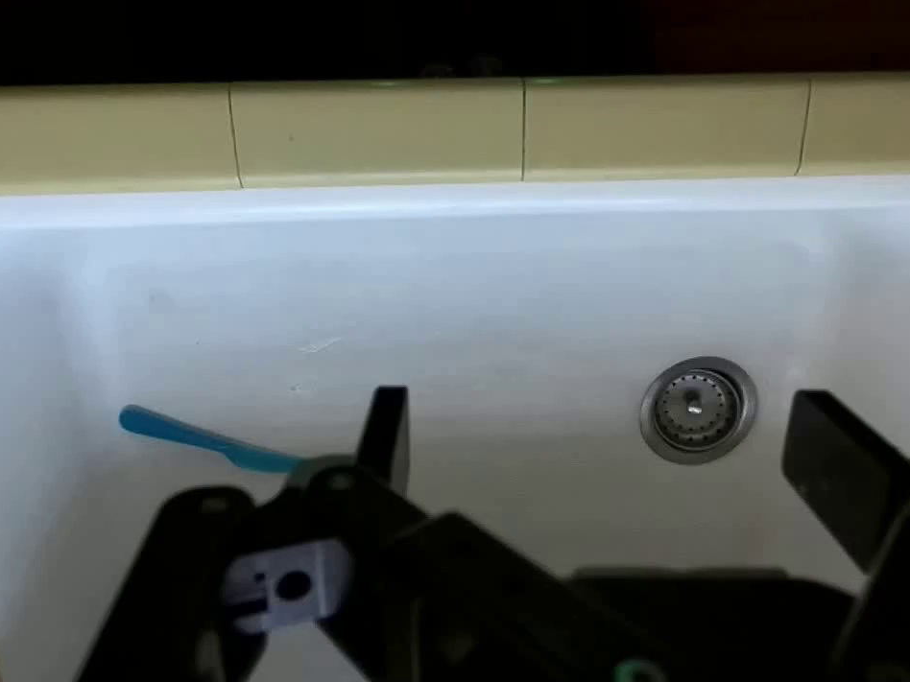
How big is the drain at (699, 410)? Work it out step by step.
True span ≈ 11.0 cm
Opposite edges: (640, 410), (754, 410)
Span in the image = 754 - 640 = 114 px
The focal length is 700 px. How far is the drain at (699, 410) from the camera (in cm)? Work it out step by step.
Depth = focal length × true span / span in the image = 700 × 11.0 / 114 = 67.5 cm
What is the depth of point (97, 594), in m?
0.630
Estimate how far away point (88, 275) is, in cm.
56.9
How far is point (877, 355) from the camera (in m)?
0.607
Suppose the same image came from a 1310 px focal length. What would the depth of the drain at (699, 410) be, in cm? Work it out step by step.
Depth = focal length × true span / span in the image = 1310 × 11.0 / 114 = 126.4 cm
